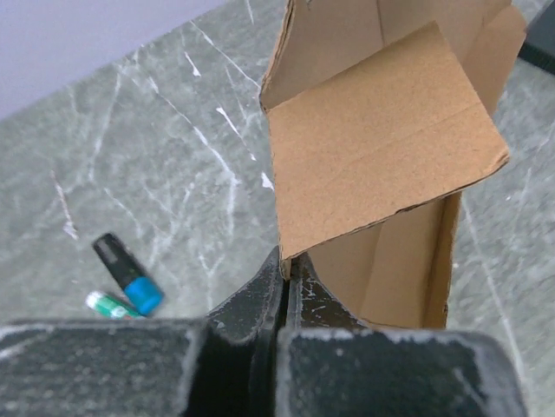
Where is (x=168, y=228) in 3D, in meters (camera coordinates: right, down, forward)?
(-0.123, 0.023, 0.440)

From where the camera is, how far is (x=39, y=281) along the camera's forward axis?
0.44 m

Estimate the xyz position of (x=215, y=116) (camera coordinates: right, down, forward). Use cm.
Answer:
(-7.8, -11.6, 48.5)

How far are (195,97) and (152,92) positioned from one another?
6.2cm

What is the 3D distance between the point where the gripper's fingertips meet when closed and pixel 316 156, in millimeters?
53

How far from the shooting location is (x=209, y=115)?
48.7 centimetres

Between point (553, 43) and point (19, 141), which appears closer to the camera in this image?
point (553, 43)

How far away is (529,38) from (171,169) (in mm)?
465

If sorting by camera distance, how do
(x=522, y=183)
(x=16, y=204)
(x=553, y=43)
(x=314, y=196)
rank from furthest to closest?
1. (x=16, y=204)
2. (x=553, y=43)
3. (x=522, y=183)
4. (x=314, y=196)

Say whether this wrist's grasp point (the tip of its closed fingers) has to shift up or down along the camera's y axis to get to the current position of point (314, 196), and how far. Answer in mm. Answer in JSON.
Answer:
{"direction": "up", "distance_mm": 22}

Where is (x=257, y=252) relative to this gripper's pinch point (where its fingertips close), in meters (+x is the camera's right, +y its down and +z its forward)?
(-0.027, 0.029, 0.264)

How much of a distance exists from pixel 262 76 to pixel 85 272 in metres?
0.32

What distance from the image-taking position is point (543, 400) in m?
0.32

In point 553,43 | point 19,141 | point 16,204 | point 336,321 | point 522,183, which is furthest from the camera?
point 19,141

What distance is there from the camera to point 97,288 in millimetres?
428

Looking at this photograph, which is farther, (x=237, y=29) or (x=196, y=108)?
(x=237, y=29)

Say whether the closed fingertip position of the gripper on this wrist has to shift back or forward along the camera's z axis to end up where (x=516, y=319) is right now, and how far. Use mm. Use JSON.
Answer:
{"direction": "forward", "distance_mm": 198}

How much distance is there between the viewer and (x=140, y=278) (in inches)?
16.17

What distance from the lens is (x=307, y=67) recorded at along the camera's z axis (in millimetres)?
132

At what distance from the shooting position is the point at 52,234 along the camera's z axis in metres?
0.46

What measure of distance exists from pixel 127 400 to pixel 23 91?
61.5 centimetres

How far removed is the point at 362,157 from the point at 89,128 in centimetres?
49.8

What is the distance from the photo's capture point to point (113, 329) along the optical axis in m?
0.04

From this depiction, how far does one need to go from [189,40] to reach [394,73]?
0.50 meters

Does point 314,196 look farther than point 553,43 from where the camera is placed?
No

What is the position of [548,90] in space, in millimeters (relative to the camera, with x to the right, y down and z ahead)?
(331, -144, 427)

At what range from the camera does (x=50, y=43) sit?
494 mm
